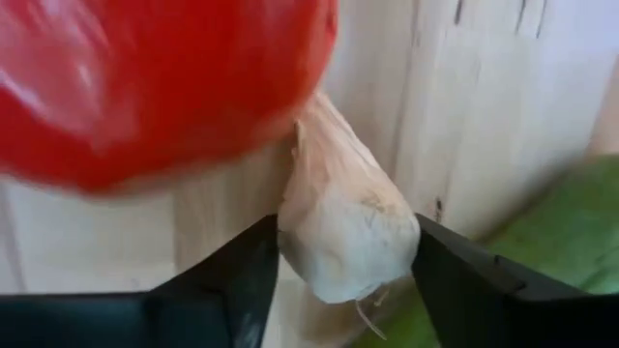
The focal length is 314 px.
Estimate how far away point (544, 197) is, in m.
0.13
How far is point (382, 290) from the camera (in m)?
0.14
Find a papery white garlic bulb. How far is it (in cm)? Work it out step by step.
Pixel: (347, 224)
Edges: (288, 262), (391, 182)
Size in pixels = √((391 - 288)² + (262 - 182)²) = 130 px
Physical size ≈ 3.8 cm
Distance = focal length · physical size / size in pixels = 314 · 3.8 / 130 = 9.2 cm
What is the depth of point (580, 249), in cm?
11.1
